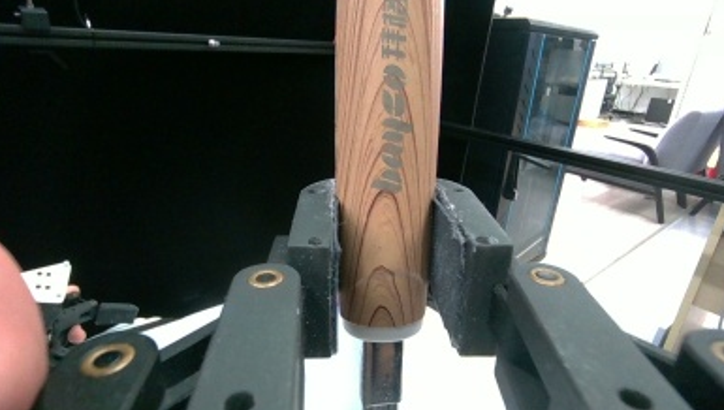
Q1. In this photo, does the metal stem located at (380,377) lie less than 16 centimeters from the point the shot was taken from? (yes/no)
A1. Yes

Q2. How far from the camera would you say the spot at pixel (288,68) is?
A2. Roughly 131.8 centimeters

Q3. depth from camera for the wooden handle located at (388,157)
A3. Roughly 9.0 centimeters

